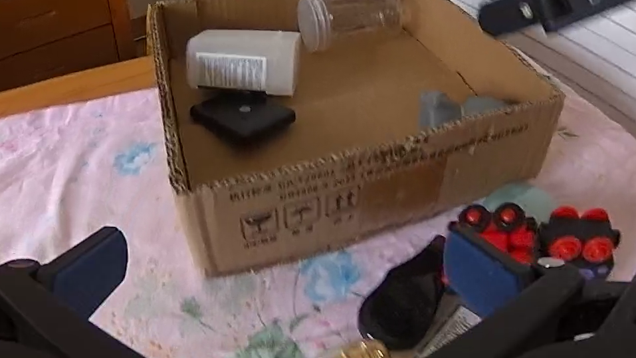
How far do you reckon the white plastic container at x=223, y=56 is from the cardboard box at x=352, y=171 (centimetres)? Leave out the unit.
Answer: 15.5
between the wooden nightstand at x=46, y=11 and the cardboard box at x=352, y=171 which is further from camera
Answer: wooden nightstand
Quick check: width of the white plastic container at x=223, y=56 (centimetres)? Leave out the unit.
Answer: 4.7
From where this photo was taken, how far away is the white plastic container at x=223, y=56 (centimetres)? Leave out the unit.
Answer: 36.7
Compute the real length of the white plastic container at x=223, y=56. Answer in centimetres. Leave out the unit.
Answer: 8.5
